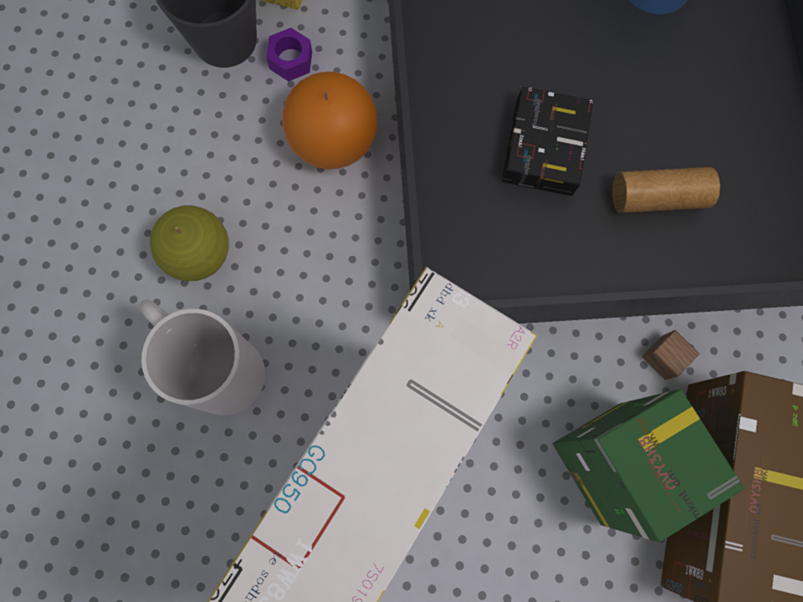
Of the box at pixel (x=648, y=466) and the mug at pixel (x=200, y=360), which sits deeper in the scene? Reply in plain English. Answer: For the box at pixel (x=648, y=466) versus the mug at pixel (x=200, y=360), the deeper object is the mug.
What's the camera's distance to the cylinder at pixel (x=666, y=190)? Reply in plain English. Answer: By my estimate, the cylinder at pixel (x=666, y=190) is 600 mm from the camera.
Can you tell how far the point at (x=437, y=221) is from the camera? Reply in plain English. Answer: Seen from the camera, the point at (x=437, y=221) lies at a depth of 624 mm.
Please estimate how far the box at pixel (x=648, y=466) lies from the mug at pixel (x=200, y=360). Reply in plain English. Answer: The box at pixel (x=648, y=466) and the mug at pixel (x=200, y=360) are 364 mm apart.
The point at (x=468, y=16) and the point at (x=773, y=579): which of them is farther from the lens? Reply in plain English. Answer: Out of the point at (x=468, y=16) and the point at (x=773, y=579), the one further from the camera is the point at (x=468, y=16).
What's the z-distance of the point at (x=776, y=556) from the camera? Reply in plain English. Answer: The image puts the point at (x=776, y=556) at a depth of 478 mm.
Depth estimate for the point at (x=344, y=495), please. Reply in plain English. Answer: Relative to the camera, the point at (x=344, y=495) sits at a depth of 287 mm.
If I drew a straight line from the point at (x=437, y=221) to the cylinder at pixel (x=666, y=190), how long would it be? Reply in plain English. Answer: The distance separating the point at (x=437, y=221) and the cylinder at pixel (x=666, y=190) is roughly 200 mm.
